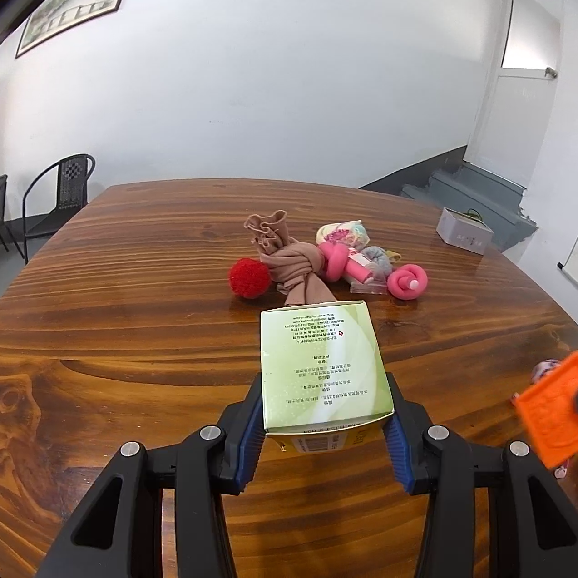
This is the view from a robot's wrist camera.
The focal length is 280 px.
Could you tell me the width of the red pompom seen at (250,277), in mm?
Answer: Probably around 41 mm.
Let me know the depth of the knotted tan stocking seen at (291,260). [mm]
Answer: The depth is 271 mm.
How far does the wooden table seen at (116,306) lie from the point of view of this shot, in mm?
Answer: It's 225 mm away.
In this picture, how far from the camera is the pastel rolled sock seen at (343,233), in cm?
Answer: About 34.5 cm from the camera.
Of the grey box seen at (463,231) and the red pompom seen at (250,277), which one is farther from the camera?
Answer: That would be the grey box.
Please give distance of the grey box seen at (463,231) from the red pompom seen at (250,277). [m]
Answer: Somewhere around 0.459 m.
